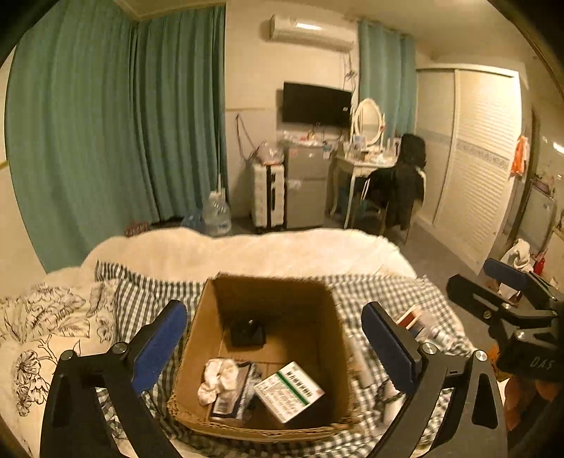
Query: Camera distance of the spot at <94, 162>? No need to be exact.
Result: about 102 centimetres
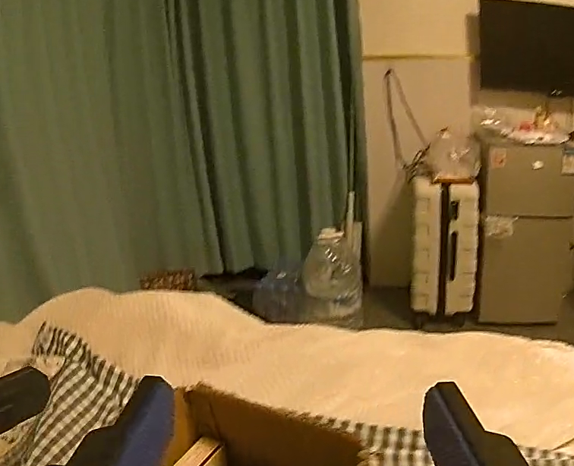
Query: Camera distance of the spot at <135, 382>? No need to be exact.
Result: about 69 centimetres
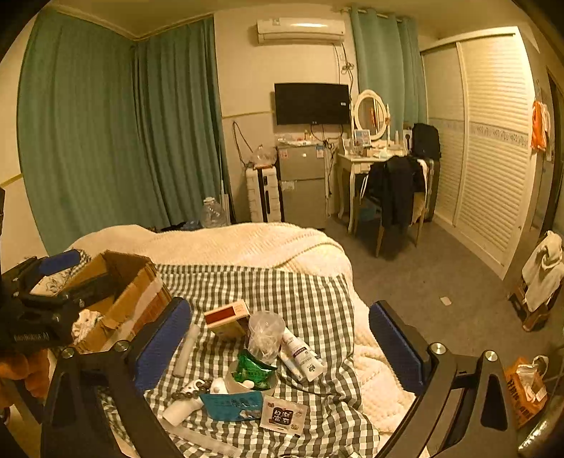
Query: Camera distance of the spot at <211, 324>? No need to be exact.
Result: about 32 centimetres
